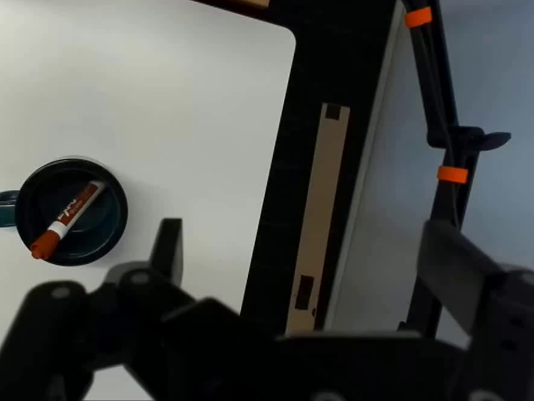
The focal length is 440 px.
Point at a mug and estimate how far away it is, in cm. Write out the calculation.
Location: (26, 208)
Opposite edges: (35, 171), (89, 263)
Span in pixels = √((89 − 35)² + (263 − 171)²) = 107 px
Actual span ≈ 10.1 cm
Depth = focal length × actual span / span in pixels = 440 × 10.1 / 107 = 41.5 cm
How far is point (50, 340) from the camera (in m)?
0.09
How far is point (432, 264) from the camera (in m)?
0.15
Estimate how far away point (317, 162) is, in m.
1.44
